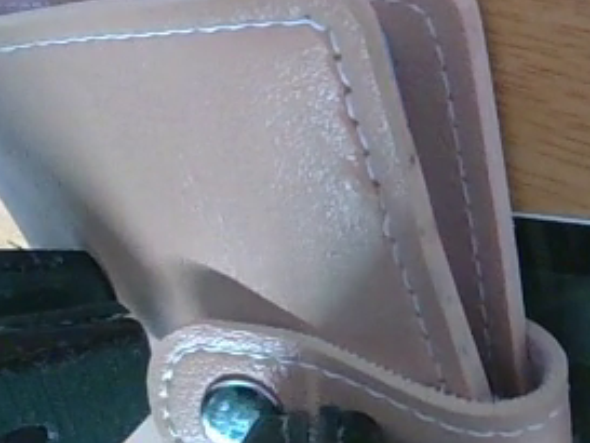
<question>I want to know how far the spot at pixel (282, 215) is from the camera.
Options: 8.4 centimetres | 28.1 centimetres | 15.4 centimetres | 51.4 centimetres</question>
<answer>8.4 centimetres</answer>
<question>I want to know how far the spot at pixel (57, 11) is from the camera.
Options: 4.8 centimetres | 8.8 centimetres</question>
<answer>8.8 centimetres</answer>
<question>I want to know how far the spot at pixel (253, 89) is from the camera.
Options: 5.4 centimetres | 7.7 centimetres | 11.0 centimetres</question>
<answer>7.7 centimetres</answer>
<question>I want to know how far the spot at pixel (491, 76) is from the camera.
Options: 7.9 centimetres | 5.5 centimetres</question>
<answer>7.9 centimetres</answer>
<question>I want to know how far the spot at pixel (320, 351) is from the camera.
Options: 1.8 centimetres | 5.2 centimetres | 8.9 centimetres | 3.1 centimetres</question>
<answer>8.9 centimetres</answer>
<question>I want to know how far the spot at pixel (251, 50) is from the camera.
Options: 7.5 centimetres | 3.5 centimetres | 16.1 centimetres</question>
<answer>7.5 centimetres</answer>
